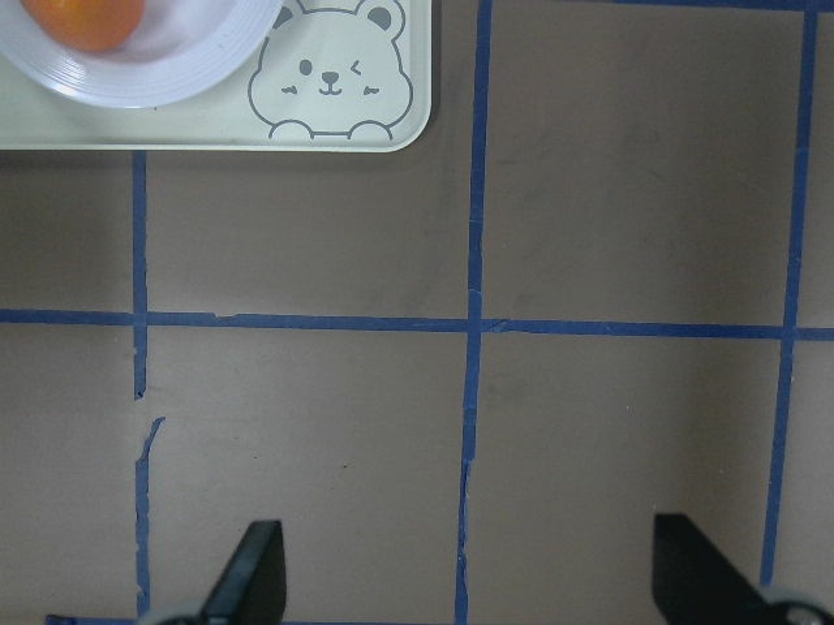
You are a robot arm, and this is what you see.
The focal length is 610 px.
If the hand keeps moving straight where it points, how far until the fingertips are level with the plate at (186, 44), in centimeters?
Around 28.6 cm.
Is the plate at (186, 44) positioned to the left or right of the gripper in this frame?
Left.
